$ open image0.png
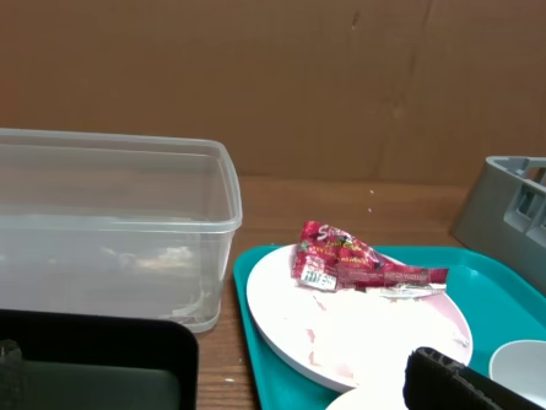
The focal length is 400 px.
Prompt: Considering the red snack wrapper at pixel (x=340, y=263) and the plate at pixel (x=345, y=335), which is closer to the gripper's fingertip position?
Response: plate

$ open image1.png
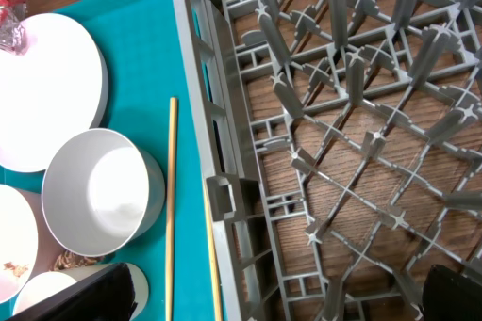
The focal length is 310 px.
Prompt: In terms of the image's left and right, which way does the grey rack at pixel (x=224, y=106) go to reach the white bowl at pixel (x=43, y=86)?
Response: left

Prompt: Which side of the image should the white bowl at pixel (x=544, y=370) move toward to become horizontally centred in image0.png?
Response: left

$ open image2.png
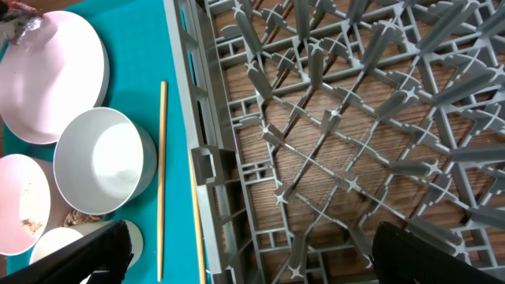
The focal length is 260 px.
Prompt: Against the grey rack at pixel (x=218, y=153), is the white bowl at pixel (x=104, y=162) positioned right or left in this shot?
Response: left

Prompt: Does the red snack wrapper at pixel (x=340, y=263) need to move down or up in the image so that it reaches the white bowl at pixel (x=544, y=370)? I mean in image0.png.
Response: down

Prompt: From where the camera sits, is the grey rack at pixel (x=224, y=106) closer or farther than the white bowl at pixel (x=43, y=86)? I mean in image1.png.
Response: closer

